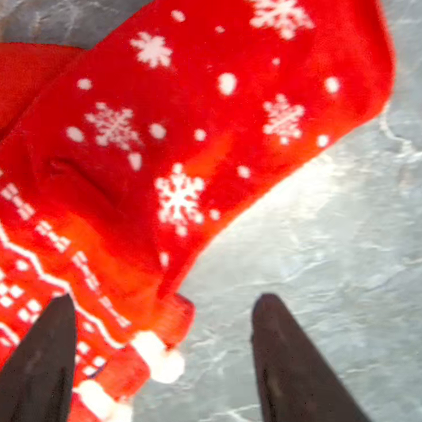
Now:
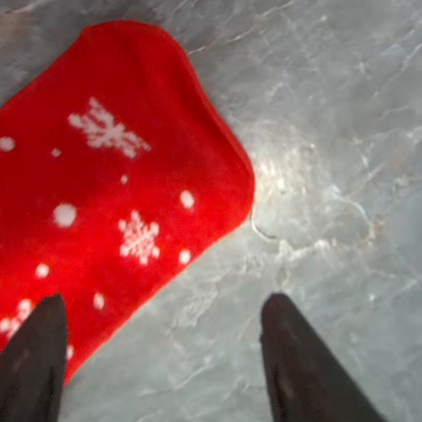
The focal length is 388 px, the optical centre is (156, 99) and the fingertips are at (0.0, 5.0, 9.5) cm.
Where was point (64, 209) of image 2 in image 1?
[227, 78]
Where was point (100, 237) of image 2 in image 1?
[247, 114]
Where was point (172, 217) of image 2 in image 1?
[315, 102]
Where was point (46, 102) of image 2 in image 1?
out of view
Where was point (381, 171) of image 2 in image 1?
out of view
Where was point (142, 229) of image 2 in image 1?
[287, 110]
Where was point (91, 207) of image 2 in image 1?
[246, 82]
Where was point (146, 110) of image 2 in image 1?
out of view
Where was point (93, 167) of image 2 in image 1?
[251, 46]
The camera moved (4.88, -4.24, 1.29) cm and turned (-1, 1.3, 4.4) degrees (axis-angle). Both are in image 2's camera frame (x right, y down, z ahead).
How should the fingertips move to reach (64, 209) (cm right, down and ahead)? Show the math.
Match in image 1: (227, 78)
Lens distortion: small
Corrected for the turn = (227, 78) rotated by (1, -1.3, -4.4) degrees = (216, 66)
Shift in x = 216 - 64 = 152 px
Pixels from centre = 216 - 156 = 60 px
Depth = (focal length · move right - pixels from centre · move ahead) / shift = (388 · 4.88 - 60 · 1.29) / 152 = (1893.44 - 77.4) / 152 = 1816.04 / 152 = 11.9 cm
Right of the camera ≈ -2.8 cm
Down from the camera ≈ 3.2 cm
Offset = (right, down, depth) - fingertips = (-2.8, 3.2, 11.9) - (0.0, 5.0, 9.5) = (-2.8, -1.8, 2.4) cm
Is that point where the fingertips would close? no
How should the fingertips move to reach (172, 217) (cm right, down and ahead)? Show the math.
Match in image 1: (315, 102)
Lens distortion: small
Corrected for the turn = (315, 102) rotated by (1, -1.3, -4.4) degrees = (304, 83)
Shift in y = 83 - 217 = -134 px
Pixels from centre = 83 - 99 = -16 px
Depth = (focal length · move down - pixels from centre · move ahead) / shift = (388 · (-4.24) - (-16) · 1.29) / (-134) = (-1645.12 - (-20.64)) / (-134) = -1624.48 / (-134) = 12.1 cm
Right of the camera ≈ 0.5 cm
Down from the camera ≈ 3.5 cm
Offset = (right, down, depth) - fingertips = (0.5, 3.5, 12.1) - (0.0, 5.0, 9.5) = (0.5, -1.5, 2.6) cm
Is that point where the fingertips would close? no
